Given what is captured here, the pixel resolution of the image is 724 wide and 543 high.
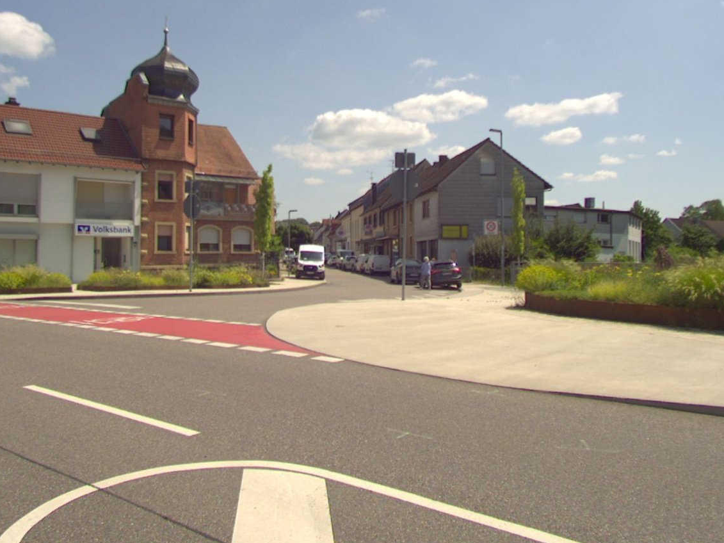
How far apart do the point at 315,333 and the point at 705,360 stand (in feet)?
19.1

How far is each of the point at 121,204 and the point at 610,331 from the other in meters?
30.1

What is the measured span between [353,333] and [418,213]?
40924 mm

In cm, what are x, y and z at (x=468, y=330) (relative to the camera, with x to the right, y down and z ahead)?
(179, 96, 1108)

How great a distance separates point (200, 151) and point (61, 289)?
65.6 ft

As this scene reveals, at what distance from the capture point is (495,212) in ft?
150

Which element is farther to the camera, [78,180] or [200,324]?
[78,180]

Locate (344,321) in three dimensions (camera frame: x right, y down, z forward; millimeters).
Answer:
(-368, 959, 12893)

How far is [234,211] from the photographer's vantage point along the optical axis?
39063mm

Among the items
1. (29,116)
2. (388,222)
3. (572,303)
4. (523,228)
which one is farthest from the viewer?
(388,222)

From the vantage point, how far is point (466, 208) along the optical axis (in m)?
45.6

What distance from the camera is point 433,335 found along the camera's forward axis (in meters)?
10.5

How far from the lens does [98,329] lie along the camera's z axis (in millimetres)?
11843

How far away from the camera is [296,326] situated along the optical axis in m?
12.1

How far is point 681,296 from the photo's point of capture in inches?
432

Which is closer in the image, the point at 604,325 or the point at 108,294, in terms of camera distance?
the point at 604,325

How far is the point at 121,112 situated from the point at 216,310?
2464 cm

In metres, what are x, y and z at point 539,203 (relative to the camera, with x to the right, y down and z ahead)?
(12.45, -4.73, 46.30)

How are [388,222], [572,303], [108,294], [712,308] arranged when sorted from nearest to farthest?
[712,308]
[572,303]
[108,294]
[388,222]

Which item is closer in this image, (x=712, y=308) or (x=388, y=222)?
(x=712, y=308)

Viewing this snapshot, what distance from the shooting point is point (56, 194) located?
102ft

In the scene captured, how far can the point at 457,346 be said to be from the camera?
9612mm

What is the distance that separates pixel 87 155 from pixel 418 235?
88.8 feet
